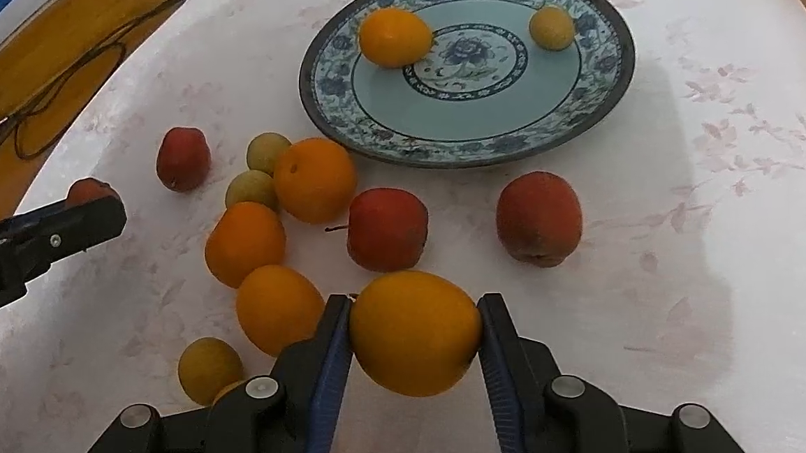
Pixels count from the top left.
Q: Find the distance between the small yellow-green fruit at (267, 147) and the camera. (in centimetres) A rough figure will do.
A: About 19 centimetres.
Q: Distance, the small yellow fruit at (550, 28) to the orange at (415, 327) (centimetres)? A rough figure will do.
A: About 17 centimetres.
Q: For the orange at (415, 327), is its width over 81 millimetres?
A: No.
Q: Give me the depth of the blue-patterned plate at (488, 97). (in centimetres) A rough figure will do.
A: About 20 centimetres.
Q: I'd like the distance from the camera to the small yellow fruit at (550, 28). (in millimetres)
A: About 202 millimetres.
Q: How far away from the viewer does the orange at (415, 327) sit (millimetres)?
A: About 102 millimetres.
